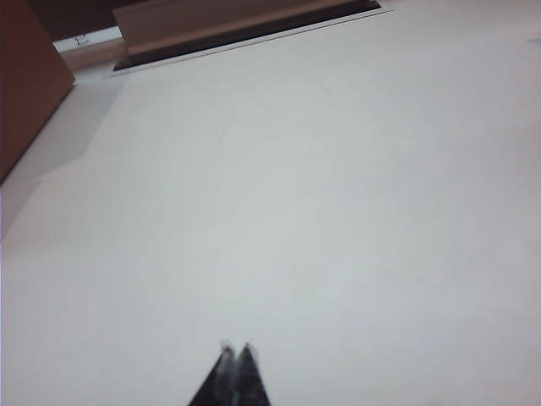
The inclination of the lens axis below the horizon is 42 degrees.
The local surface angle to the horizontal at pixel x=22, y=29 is 88 degrees.
